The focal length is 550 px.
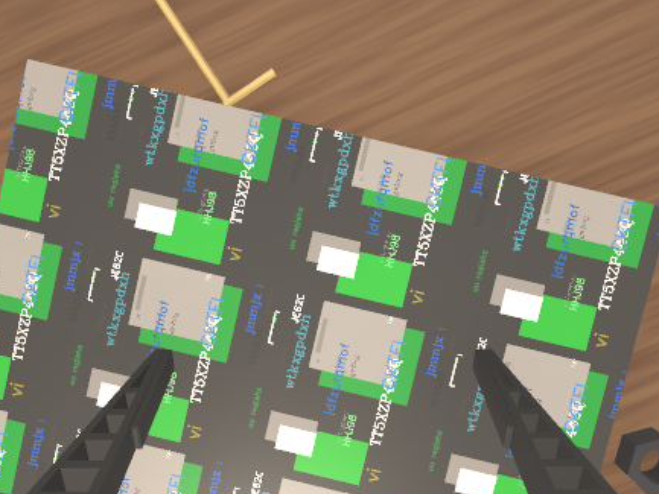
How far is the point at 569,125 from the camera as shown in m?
0.20

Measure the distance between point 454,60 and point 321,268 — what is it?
3.52 inches

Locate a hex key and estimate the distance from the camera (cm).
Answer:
(197,52), 19.9 cm

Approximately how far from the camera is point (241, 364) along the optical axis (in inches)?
7.71

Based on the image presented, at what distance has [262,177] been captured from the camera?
19.2 centimetres

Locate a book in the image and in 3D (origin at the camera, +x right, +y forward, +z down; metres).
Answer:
[296, 333], at (-0.012, 0.194, 0.031)

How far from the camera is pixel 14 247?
0.642ft

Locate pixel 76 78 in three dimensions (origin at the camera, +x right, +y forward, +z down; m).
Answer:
(-0.087, 0.191, -0.058)

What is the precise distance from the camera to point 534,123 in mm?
200

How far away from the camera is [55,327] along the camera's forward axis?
0.647ft

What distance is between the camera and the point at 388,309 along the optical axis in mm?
193

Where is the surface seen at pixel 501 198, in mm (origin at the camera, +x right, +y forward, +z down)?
(59, 189, -17)

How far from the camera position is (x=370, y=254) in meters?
0.19

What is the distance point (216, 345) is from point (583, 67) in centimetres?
16.5

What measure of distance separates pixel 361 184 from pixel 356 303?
0.136ft
